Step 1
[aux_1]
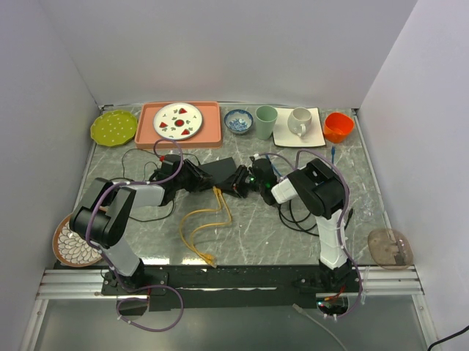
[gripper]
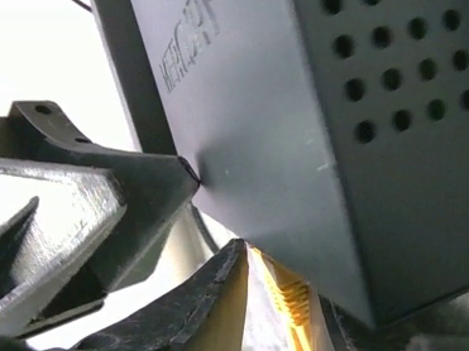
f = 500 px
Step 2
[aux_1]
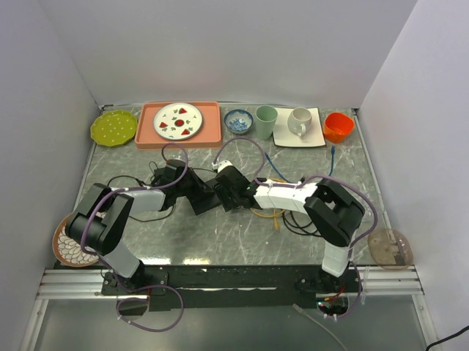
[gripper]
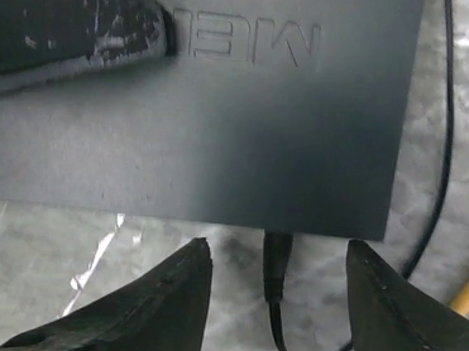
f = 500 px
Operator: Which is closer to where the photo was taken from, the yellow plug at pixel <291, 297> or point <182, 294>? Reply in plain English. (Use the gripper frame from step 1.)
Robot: Point <182, 294>, I think.
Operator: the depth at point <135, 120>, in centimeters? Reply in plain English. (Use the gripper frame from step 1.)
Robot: Maybe 29.0 cm.
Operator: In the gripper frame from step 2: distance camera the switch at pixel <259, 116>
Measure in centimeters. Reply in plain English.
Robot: Its depth is about 13.0 cm.
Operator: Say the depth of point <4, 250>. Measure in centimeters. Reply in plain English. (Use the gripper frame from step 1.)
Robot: 17.9 cm.
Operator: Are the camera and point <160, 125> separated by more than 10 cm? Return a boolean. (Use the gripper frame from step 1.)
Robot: true
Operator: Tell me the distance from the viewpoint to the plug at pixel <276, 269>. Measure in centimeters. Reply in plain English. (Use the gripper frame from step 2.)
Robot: Maybe 16.2 cm.
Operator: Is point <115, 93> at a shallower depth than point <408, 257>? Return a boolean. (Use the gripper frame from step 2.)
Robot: true
